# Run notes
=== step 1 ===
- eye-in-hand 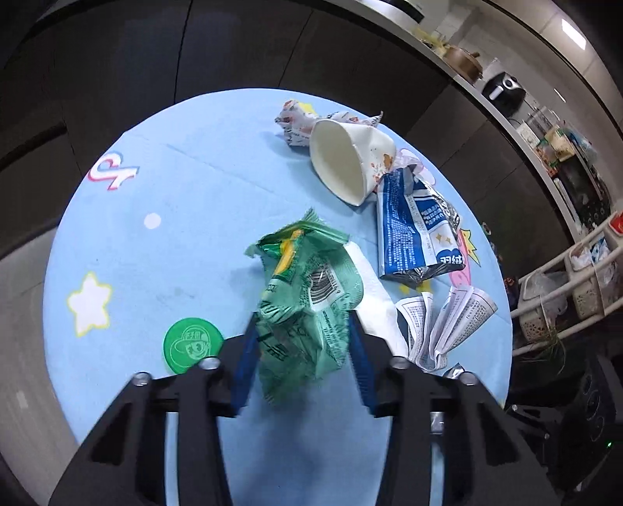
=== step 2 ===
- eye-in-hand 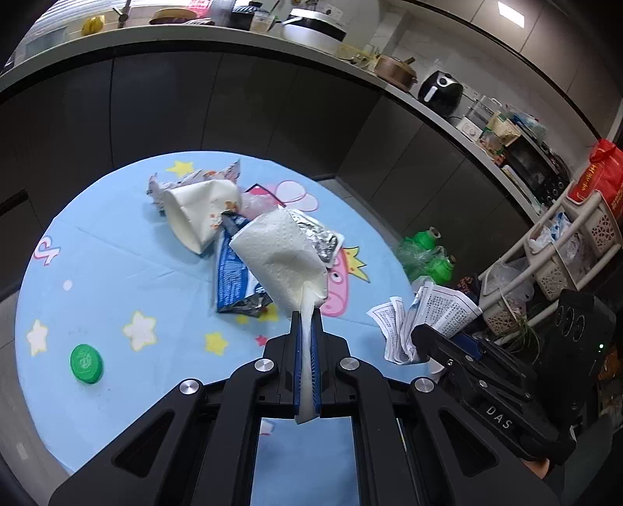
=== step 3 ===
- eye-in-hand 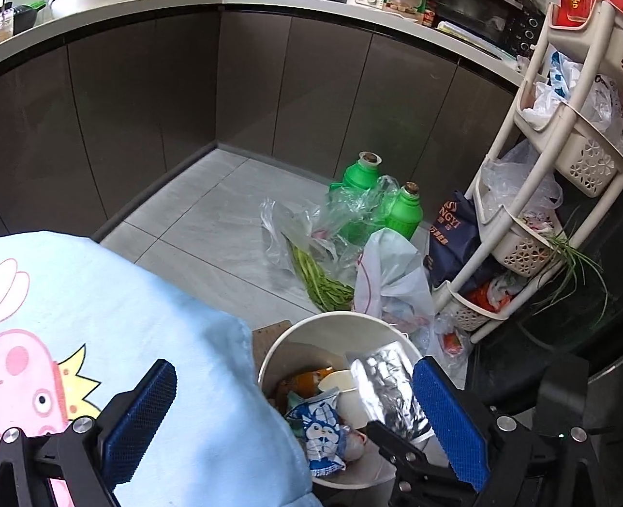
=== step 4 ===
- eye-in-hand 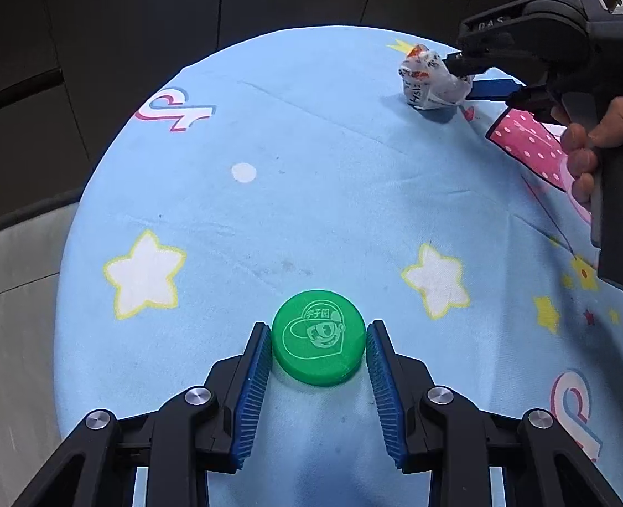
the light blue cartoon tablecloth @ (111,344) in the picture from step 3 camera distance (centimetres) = 17
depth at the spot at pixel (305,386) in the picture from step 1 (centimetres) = 13
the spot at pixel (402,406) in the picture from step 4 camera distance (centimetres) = 7
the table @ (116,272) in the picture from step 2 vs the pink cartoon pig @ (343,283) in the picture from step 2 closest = table
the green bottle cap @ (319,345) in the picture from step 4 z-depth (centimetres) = 12
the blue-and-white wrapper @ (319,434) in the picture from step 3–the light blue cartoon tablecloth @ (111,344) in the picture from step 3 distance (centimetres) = 25
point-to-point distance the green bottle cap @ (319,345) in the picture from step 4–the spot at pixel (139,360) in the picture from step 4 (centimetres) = 7
